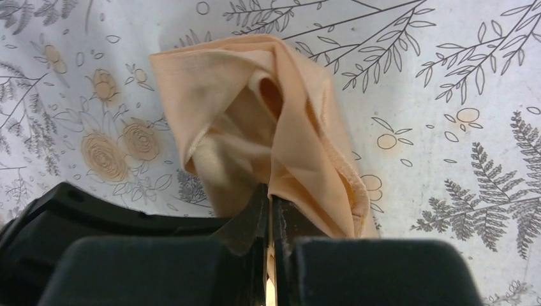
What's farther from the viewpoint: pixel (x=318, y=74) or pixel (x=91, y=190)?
pixel (x=91, y=190)
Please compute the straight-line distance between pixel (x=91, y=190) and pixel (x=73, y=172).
roughly 1.9 centimeters
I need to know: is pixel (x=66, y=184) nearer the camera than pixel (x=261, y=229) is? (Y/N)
N
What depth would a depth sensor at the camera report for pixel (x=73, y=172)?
roughly 21.2 centimeters
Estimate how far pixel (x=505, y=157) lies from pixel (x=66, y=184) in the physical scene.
roughly 19.6 centimeters
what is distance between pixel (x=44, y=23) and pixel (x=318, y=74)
roughly 16.3 centimeters
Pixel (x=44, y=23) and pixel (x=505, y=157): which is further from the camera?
pixel (x=44, y=23)
